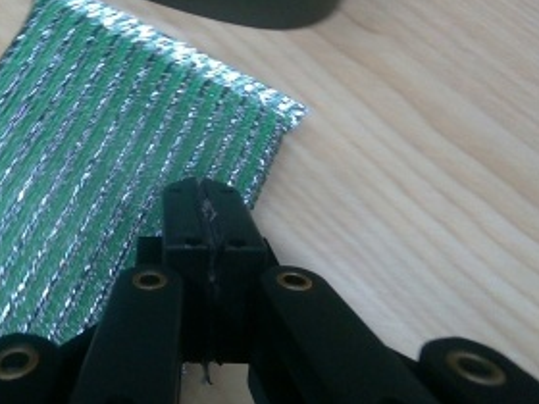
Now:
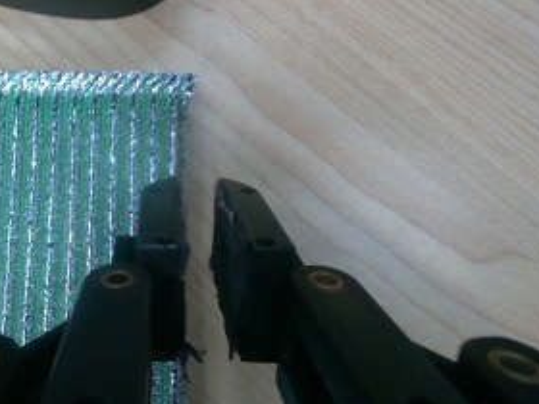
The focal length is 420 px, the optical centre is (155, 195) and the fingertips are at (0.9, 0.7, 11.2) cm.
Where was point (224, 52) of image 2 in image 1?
[392, 71]
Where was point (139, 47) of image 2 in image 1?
[311, 59]
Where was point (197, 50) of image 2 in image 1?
[366, 67]
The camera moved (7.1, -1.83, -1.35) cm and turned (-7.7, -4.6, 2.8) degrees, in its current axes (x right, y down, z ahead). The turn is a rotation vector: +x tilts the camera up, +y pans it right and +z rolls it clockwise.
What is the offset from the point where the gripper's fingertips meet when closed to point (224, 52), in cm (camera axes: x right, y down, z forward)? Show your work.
Same point in image 1: (392, 71)
Lens distortion: small
With the camera's turn undone = (392, 71) rotated by (7.7, 4.6, -2.8) degrees = (445, -16)
Parallax in x = 445 - 224 = 221 px
Pixels from centre = 445 - 155 = 290 px
Depth = (focal length * move right - pixels from centre * move ahead) / parallax = (420 * 7.1 - 290 * (-1.35)) / 221 = (2982 - (-391.5)) / 221 = 3373.5 / 221 = 15.3 cm
Right of the camera = (x - centre x) * depth / focal length = (224 - 155) * 15.3 / 420 = 2.5 cm
Down from the camera = (y - centre y) * depth / focal length = (52 - 195) * 15.3 / 420 = -5.2 cm
Offset = (right, down, depth) - fingertips = (2.5, -5.2, 15.3) - (0.9, 0.7, 11.2) = (1.6, -5.9, 4.1) cm
Is that point where the fingertips would close? no
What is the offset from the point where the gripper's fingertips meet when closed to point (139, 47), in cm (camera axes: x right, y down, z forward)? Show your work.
Same point in image 1: (311, 59)
Lens distortion: small
With the camera's turn undone = (311, 59) rotated by (7.7, 4.6, -2.8) degrees = (352, -22)
Parallax in x = 352 - 139 = 213 px
Pixels from centre = 352 - 155 = 197 px
Depth = (focal length * move right - pixels from centre * move ahead) / parallax = (420 * 7.1 - 197 * (-1.35)) / 213 = (2982 - (-265.95)) / 213 = 3247.95 / 213 = 15.2 cm
Right of the camera = (x - centre x) * depth / focal length = (139 - 155) * 15.2 / 420 = -0.6 cm
Down from the camera = (y - centre y) * depth / focal length = (47 - 195) * 15.2 / 420 = -5.4 cm
Offset = (right, down, depth) - fingertips = (-0.6, -5.4, 15.2) - (0.9, 0.7, 11.2) = (-1.5, -6.1, 4.0) cm
Is that point where the fingertips would close? no
